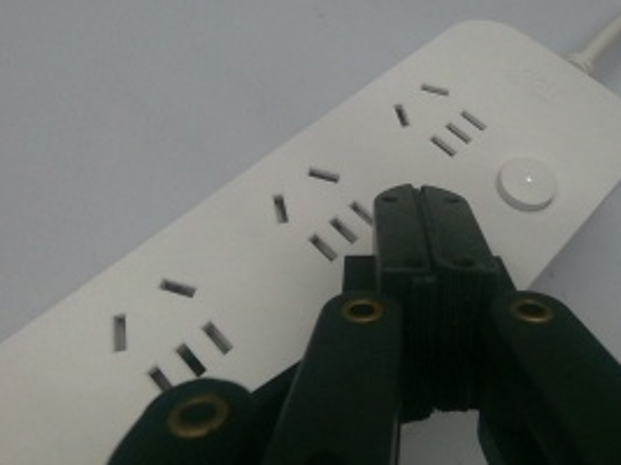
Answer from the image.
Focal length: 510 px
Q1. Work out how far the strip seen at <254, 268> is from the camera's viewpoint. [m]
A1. I'd estimate 0.11 m.

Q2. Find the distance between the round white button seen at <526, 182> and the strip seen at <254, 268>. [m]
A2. I get 0.07 m.

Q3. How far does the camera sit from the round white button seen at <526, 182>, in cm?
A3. The camera is 13 cm from the round white button seen at <526, 182>.

